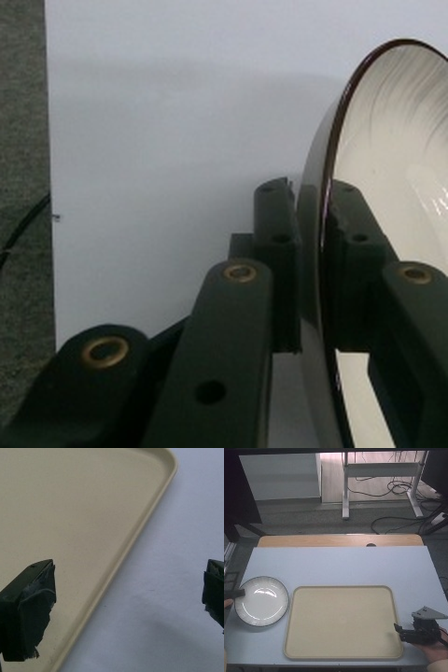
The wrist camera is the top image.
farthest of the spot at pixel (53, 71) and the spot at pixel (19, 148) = spot at pixel (19, 148)
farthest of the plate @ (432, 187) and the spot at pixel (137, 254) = plate @ (432, 187)
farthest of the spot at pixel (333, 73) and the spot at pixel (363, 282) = spot at pixel (333, 73)
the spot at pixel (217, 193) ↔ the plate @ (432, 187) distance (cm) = 10.8
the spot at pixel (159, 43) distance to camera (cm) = 18.9
